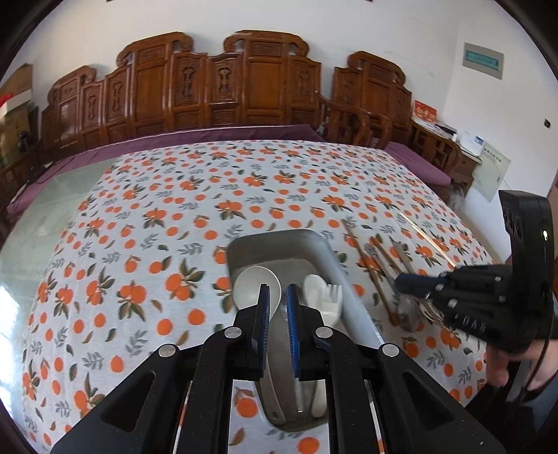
what is distance of the point at (153, 122) to the camera
Roughly is fine. Use a full sentence.
By my estimate, the point at (153, 122) is 39 inches from the camera.
Assess if the point at (220, 285) is at a larger distance from the camera than the point at (295, 79). Answer yes or no.
no
Report the depth value at the point at (249, 408). Roughly is fine. Use a full sentence.
The distance from the camera to the point at (249, 408) comes out to 6 inches.
Find the distance between the point at (278, 63) and the camera. Roughly is fine. Use a full sentence.
The z-distance from the camera to the point at (278, 63) is 39 inches.
Figure out the depth difference between the point at (183, 233) and the closer point at (242, 275)
Roughly is fine. Use a full sentence.
Relative to the point at (242, 275), the point at (183, 233) is further back by 3 inches.
Please compute the straight-line distance between the point at (249, 408) and the point at (278, 63). Roughly is fine. Use a full sentence.
The direct distance between the point at (249, 408) and the point at (278, 63) works out to 58 inches.
